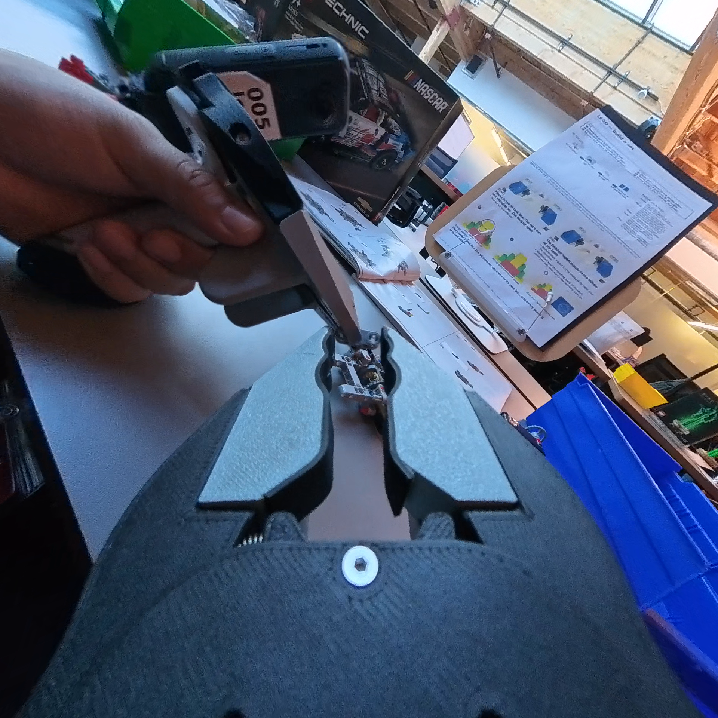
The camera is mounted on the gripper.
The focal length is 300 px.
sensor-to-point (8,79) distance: 0.110 meters
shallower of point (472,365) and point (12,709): Point (12,709)
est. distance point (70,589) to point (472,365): 0.462 meters
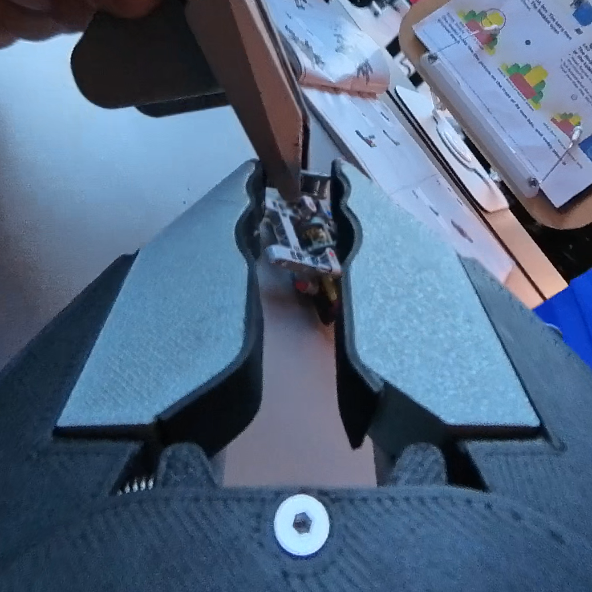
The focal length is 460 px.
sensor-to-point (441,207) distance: 0.467 meters
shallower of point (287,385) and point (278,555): Point (278,555)
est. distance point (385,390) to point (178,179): 0.187 meters
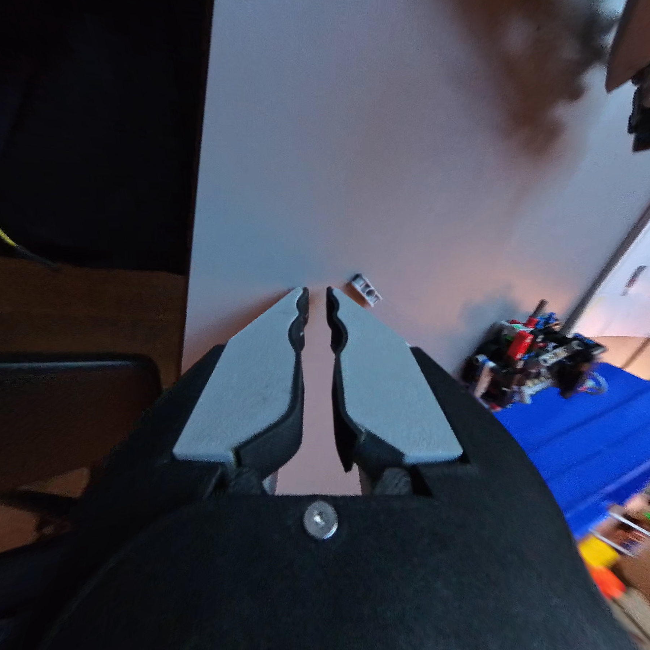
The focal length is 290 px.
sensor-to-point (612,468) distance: 0.270 meters
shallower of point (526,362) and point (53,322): Point (526,362)
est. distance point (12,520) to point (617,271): 1.619 meters
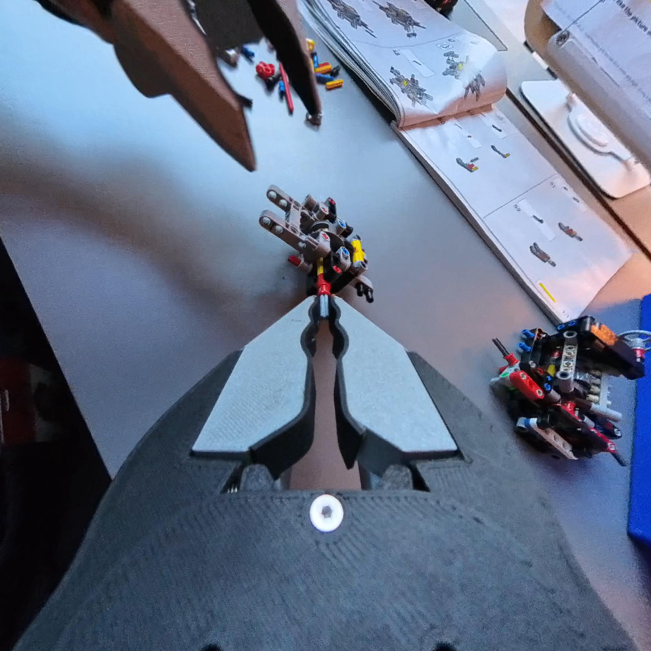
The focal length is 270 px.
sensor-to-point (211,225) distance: 0.192 meters
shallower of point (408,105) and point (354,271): Point (354,271)
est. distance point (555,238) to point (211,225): 0.353 meters
